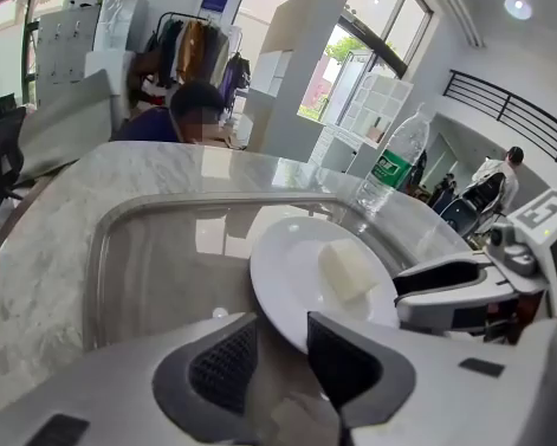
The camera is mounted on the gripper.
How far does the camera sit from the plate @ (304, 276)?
13.9 cm
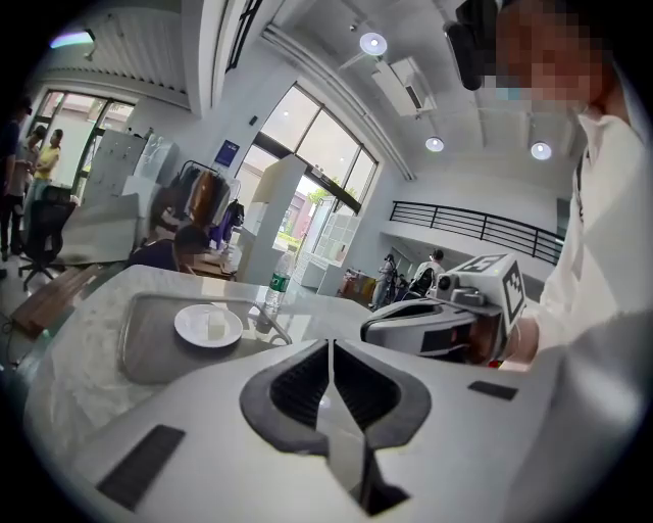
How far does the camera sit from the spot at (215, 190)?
204.4 cm
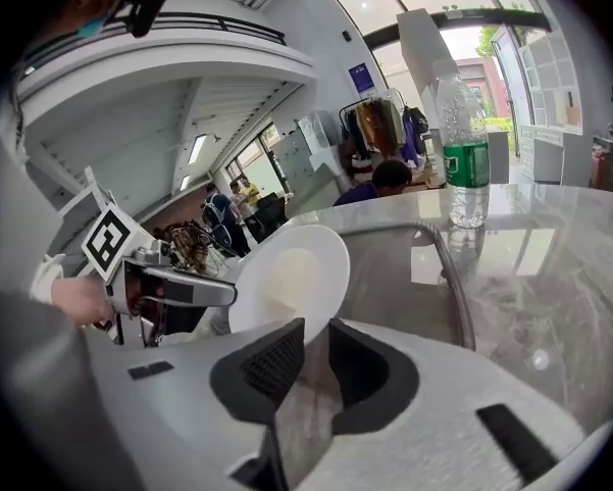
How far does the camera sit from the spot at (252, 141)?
384.2 cm
